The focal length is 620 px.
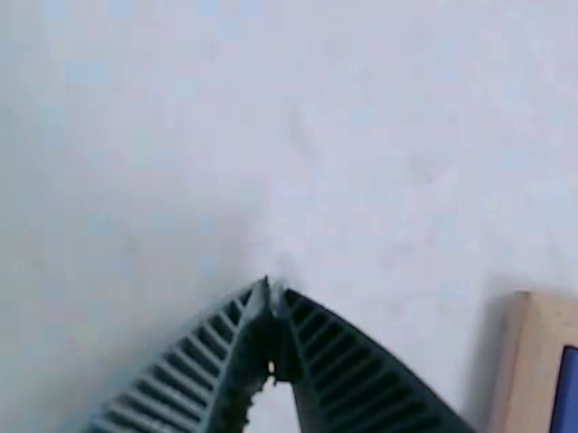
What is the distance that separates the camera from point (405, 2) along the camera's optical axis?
0.140 meters

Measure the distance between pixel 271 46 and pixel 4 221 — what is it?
2.67 inches

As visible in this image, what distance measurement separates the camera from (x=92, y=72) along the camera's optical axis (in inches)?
5.27

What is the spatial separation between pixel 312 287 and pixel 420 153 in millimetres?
38

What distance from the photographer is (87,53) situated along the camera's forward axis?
134mm

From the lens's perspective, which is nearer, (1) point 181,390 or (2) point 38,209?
(1) point 181,390

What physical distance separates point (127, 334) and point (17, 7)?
0.075m

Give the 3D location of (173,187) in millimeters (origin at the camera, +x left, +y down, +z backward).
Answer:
(25, -6, -132)

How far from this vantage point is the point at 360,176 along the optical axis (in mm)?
135

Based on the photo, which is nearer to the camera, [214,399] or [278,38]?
[214,399]

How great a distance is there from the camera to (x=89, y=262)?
5.11 inches

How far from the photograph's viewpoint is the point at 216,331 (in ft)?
0.383

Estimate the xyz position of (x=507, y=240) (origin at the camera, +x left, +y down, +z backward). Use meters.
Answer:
(-0.048, 0.005, -0.136)

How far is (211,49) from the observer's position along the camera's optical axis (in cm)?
13.6

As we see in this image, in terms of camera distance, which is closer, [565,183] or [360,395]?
[360,395]

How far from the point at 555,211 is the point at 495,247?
1.6cm

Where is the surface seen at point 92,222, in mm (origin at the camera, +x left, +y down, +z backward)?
(41, 1, -131)

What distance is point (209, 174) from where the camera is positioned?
0.436 ft

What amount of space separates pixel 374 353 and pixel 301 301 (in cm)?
2.1

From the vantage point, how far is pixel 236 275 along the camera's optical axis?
131 mm

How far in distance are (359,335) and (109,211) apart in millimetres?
58
